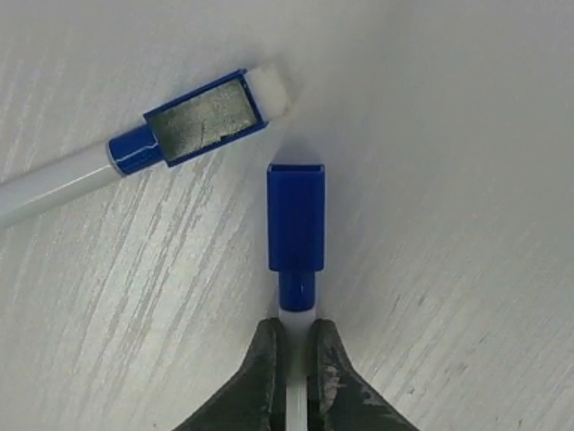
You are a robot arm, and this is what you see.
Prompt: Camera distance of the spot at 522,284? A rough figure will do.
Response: 0.14 meters.

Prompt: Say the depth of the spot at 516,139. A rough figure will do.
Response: 0.13 meters.

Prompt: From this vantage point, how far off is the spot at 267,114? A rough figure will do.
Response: 0.13 meters.

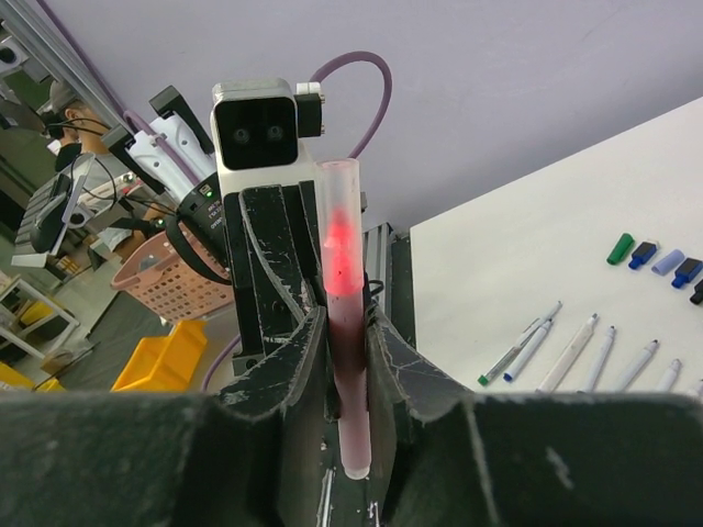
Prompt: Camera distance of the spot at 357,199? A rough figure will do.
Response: 0.11 meters.

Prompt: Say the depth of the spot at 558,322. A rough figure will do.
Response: 0.47 meters.

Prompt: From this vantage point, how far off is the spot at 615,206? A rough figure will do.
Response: 0.54 meters.

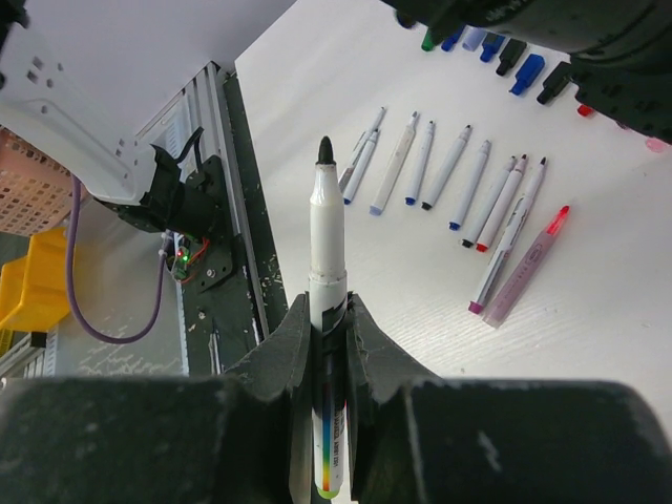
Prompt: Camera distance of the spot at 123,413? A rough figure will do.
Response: 0.03 meters.

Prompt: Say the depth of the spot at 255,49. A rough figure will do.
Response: 0.62 meters.

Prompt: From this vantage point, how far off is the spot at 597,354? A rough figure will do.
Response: 0.27 meters.

